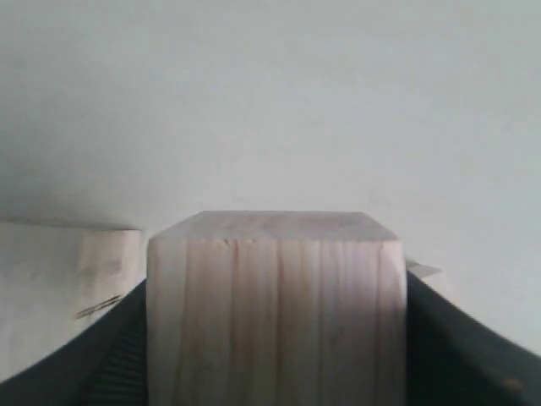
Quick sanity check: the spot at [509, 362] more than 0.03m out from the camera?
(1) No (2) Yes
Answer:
(2) Yes
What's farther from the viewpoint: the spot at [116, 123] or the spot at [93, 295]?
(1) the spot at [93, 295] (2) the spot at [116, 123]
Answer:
(2) the spot at [116, 123]
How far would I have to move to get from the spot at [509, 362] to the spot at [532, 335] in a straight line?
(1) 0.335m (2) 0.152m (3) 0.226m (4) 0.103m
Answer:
(3) 0.226m
